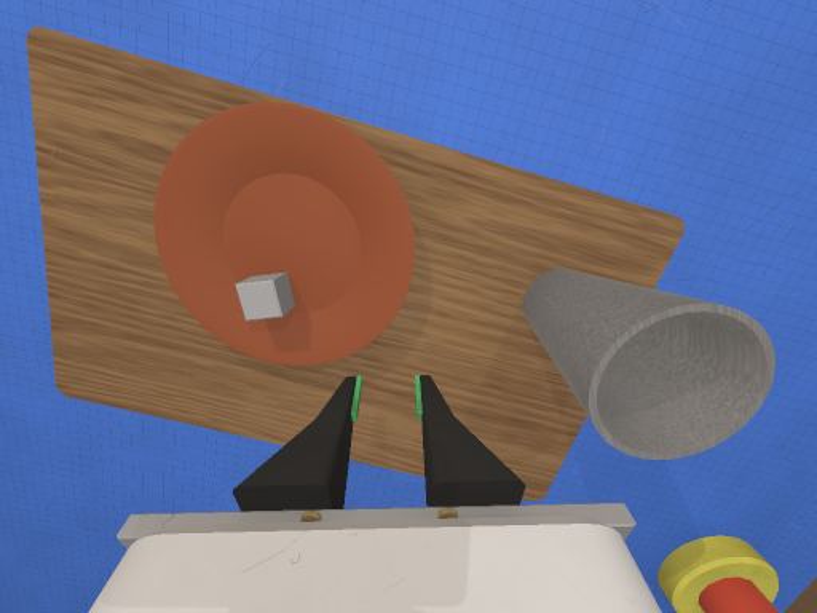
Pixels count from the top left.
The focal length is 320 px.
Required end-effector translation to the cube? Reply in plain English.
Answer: 76 mm to the left, 4 mm up and 69 mm forward, gripper frame.
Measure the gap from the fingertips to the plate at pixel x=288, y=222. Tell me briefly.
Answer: Approximately 128 mm.
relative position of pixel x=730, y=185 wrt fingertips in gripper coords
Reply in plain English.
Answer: 211 mm to the right, 61 mm up and 102 mm forward, gripper frame.
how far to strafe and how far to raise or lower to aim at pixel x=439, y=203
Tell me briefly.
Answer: Slide 31 mm to the right and 50 mm up.
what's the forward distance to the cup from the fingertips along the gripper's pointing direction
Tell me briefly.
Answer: The cup: 16 mm.
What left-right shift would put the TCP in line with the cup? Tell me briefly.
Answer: That's 135 mm to the right.
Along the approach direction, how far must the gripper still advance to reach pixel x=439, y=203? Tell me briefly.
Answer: About 105 mm along the axis.
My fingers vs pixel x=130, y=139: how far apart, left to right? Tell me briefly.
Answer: 158 mm to the left or so.
